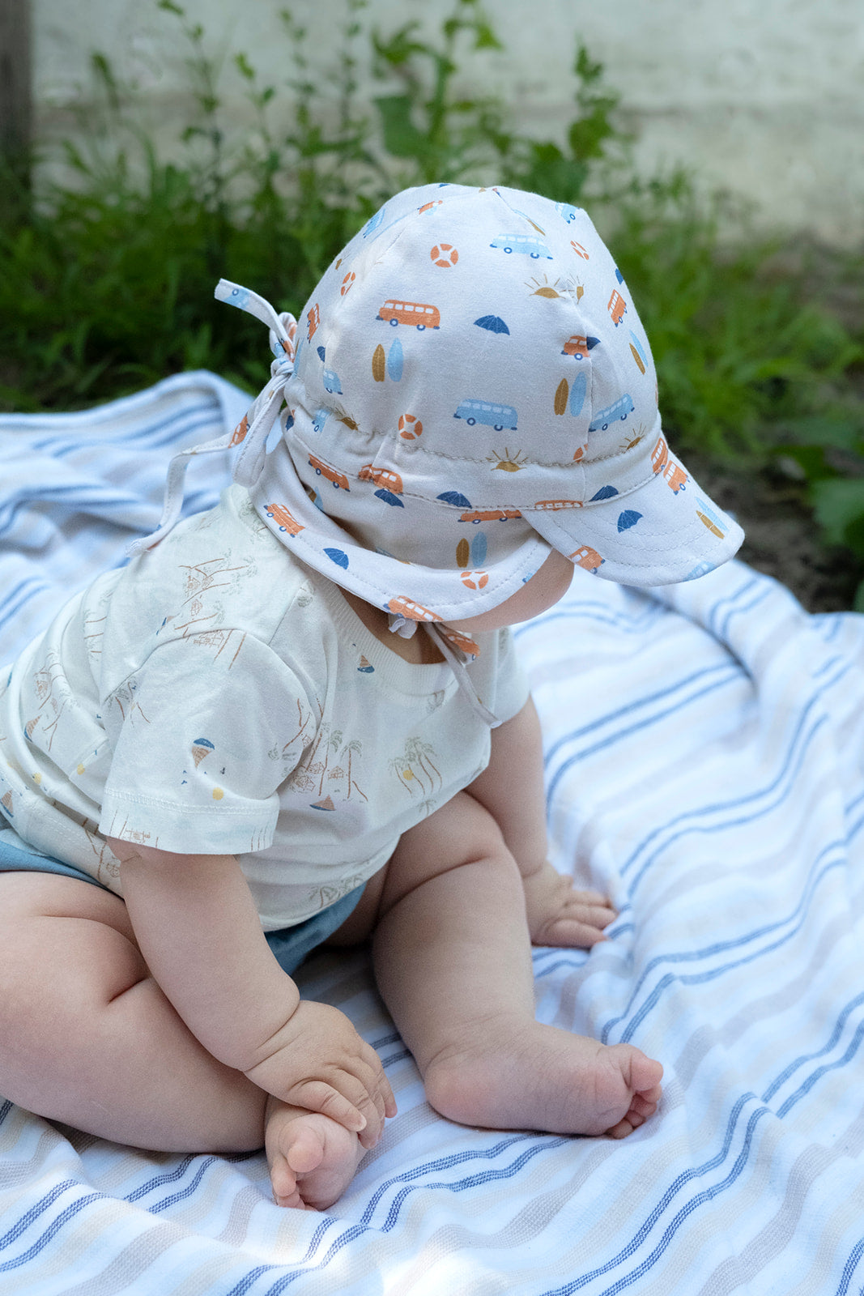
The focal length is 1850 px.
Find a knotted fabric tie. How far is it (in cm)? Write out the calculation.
Pixel: (246, 424)
Opposite edges: (132, 556), (283, 313)
Span in the image = sqrt((283 - 132)**2 + (556 - 313)**2) = 286 px
Actual span ~ 13.3 cm
Distance = focal length * actual span / span in the image = 1850 * 13.3 / 286 = 86.0 cm
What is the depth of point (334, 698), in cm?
83.6
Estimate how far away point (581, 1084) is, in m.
0.861
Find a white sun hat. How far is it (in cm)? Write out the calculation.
Pixel: (472, 412)
Opposite edges: (218, 293), (741, 537)
Span in the image = sqrt((741 - 218)**2 + (537 - 293)**2) = 577 px
Actual span ~ 24.7 cm
Distance = focal length * actual span / span in the image = 1850 * 24.7 / 577 = 79.2 cm
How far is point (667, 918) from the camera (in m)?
1.026
